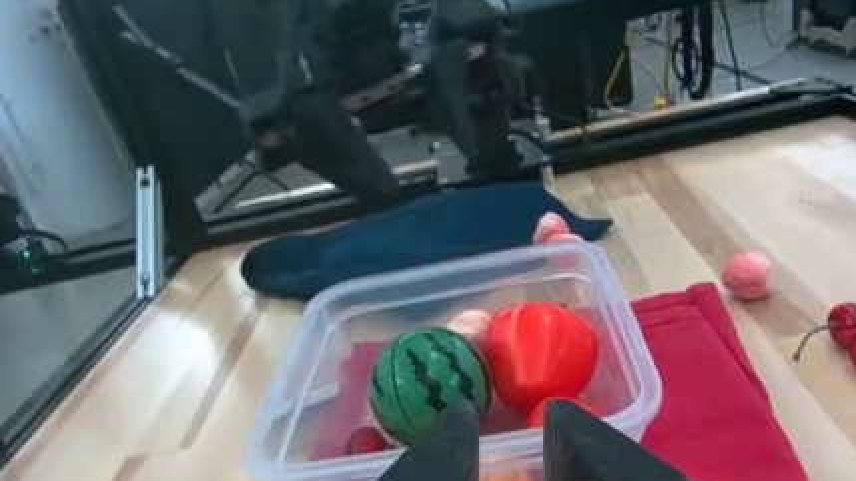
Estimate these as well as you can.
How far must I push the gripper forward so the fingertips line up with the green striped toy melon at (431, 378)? 18.2 centimetres.
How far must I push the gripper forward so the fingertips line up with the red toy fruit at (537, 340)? 20.4 centimetres.
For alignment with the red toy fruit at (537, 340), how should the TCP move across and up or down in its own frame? The sideways and vertical offset from the gripper's axis to the red toy fruit at (537, 340) is 3.5 centimetres to the right and 7.2 centimetres down.
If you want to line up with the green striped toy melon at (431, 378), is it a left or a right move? The green striped toy melon at (431, 378)? left.
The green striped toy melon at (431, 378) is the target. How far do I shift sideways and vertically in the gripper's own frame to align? Go 1.8 centimetres to the left and 8.2 centimetres down.
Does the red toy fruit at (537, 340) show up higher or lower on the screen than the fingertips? In the image, the red toy fruit at (537, 340) appears higher than the fingertips.
